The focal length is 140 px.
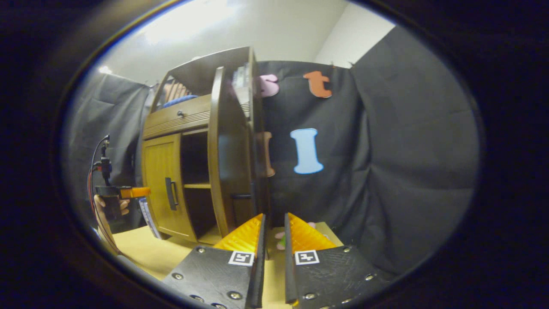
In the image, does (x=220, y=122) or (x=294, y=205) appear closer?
(x=220, y=122)

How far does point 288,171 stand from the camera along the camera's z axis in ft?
2.517

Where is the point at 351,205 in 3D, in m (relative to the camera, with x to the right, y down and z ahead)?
(0.506, 0.360, 0.763)

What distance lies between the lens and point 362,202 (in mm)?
786

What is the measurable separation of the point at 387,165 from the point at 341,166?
0.317m

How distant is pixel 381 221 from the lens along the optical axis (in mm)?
635

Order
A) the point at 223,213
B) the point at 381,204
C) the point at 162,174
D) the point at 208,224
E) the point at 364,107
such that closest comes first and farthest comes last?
the point at 223,213 → the point at 162,174 → the point at 208,224 → the point at 381,204 → the point at 364,107

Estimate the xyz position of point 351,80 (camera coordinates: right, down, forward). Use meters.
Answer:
(0.626, -0.714, 0.830)

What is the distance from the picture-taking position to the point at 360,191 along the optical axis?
0.770 meters

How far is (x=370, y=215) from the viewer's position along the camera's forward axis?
2.441ft

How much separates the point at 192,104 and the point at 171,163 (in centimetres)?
26.2

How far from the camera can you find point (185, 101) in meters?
0.408

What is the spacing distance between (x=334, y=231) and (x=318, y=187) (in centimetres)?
41.0

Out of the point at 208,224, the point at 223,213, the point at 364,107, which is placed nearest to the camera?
the point at 223,213

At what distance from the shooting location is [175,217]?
15.26 inches

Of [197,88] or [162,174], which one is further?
[197,88]

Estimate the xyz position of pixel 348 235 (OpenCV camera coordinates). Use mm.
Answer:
(541, 657, 765)

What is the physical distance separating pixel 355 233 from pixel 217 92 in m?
1.192

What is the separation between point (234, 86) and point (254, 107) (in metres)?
0.216

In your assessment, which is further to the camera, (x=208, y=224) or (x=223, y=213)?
(x=208, y=224)

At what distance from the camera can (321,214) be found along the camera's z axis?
2.497 ft

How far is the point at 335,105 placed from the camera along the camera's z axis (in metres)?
0.812

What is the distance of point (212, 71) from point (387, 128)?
3.767 ft
